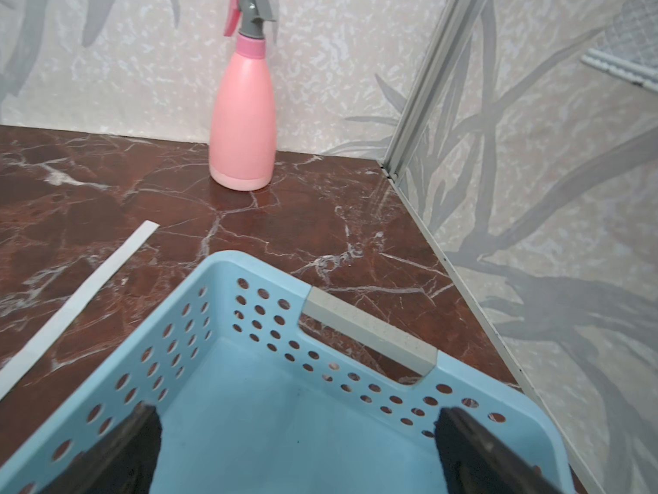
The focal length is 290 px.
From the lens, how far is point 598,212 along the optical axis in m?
0.303

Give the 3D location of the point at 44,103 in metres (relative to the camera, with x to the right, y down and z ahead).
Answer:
(-0.389, -0.183, 0.360)

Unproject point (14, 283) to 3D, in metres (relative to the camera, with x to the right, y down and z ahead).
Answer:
(-0.257, 0.028, 0.210)

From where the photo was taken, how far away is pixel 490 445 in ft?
0.257

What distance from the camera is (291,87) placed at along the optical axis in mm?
444

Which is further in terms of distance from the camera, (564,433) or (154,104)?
(154,104)

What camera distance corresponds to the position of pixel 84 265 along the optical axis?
238 millimetres

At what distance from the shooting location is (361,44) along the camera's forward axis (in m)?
0.435

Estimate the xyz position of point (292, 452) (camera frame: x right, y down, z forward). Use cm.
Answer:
(-2.5, 12.8, 19.1)

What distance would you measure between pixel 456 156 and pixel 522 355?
0.263m

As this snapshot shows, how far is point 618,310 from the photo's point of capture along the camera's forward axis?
28.8cm

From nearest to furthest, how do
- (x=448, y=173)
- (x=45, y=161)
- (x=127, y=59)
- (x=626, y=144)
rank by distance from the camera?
1. (x=626, y=144)
2. (x=45, y=161)
3. (x=127, y=59)
4. (x=448, y=173)

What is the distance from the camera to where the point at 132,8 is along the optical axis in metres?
0.334

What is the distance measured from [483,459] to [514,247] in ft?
1.157

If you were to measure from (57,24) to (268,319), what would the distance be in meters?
0.428

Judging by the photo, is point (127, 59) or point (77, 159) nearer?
point (77, 159)

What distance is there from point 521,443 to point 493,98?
0.375m

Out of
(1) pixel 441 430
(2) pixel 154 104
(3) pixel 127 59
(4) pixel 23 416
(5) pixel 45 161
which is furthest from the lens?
(2) pixel 154 104

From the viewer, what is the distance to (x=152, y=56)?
369mm

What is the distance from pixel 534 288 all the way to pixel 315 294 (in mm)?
294

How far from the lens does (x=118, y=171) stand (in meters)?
0.329

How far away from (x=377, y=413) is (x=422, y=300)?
0.466 ft

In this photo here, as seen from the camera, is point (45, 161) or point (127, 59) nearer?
point (45, 161)
